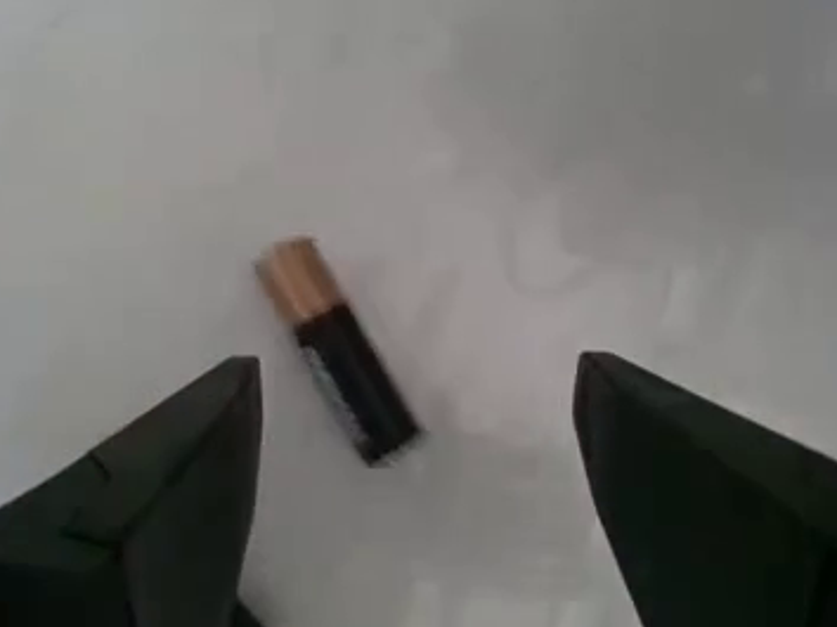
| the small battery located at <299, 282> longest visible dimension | 2.0 inches |
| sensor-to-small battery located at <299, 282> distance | 6.4 inches |
